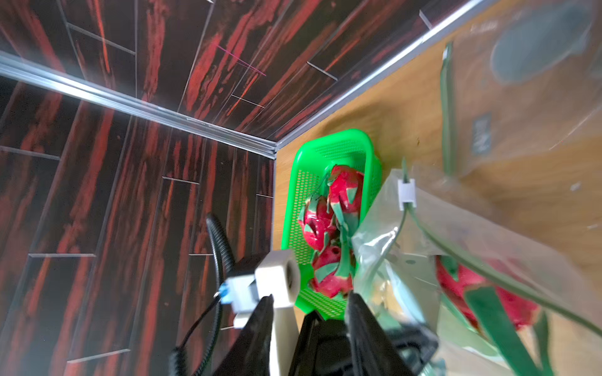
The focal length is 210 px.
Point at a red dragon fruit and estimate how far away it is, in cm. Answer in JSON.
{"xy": [316, 218], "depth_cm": 48.8}
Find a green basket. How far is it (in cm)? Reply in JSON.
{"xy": [345, 148], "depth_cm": 49.4}
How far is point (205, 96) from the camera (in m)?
0.64
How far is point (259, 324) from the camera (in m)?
0.08
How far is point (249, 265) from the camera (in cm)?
15.9
